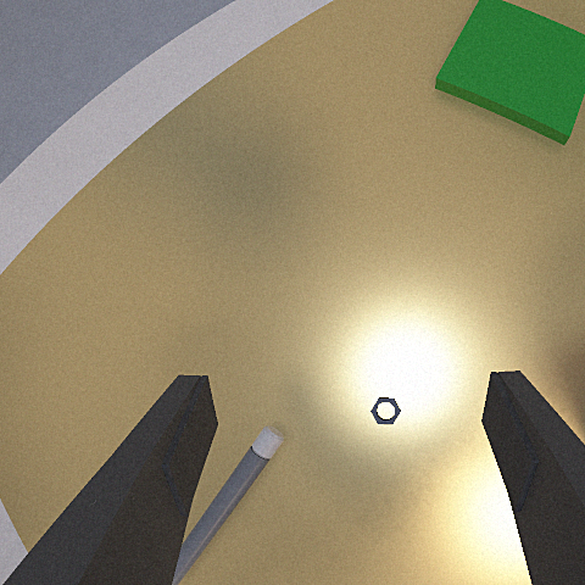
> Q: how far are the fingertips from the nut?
44 millimeters
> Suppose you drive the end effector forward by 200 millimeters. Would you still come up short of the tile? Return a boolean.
false
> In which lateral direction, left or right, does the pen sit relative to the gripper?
left
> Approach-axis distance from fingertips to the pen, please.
14 millimeters
